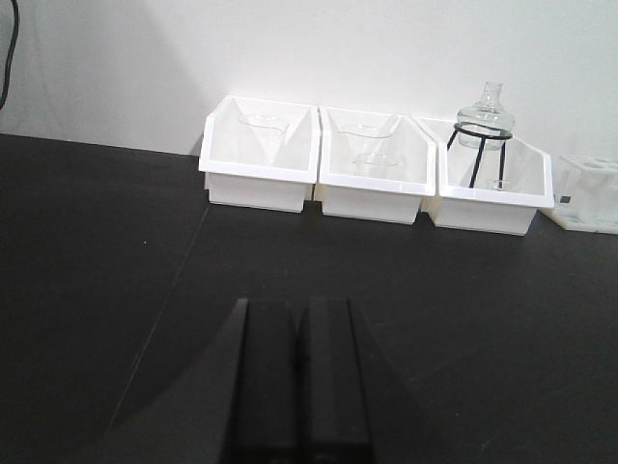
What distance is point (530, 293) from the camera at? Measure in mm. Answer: around 533 millimetres
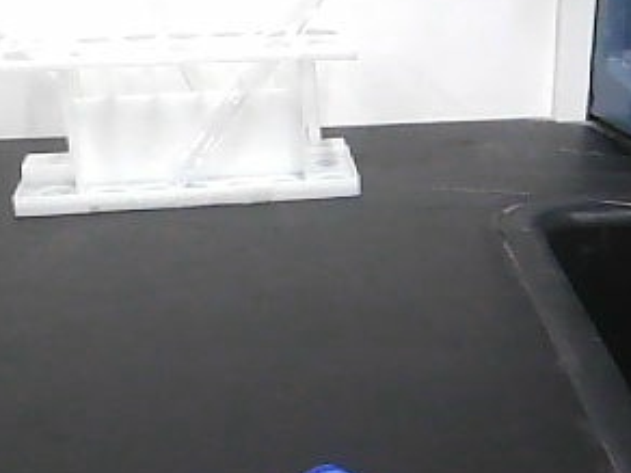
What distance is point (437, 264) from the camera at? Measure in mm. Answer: around 614 millimetres
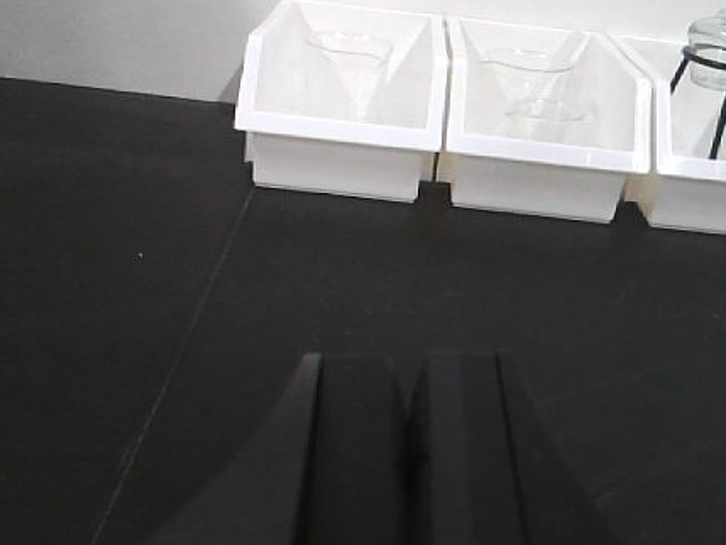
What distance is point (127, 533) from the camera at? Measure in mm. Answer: around 344 millimetres
